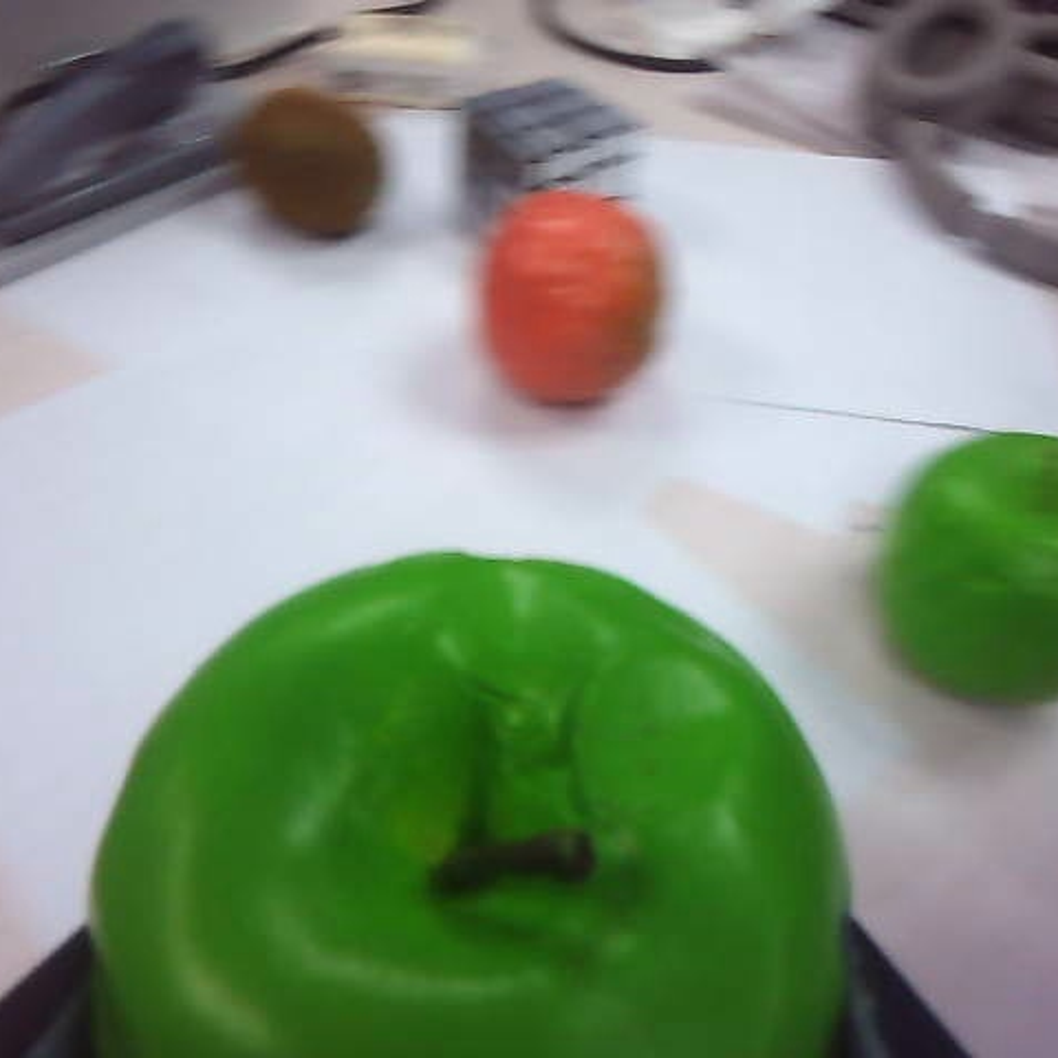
If this photo were turned upside down, would the orange fruit at 571,292 show up to the right or left of the kiwi?
left
On the horizontal interval spanning the centers of the kiwi and the orange fruit at 571,292, which end, right or left, is the kiwi at?
left
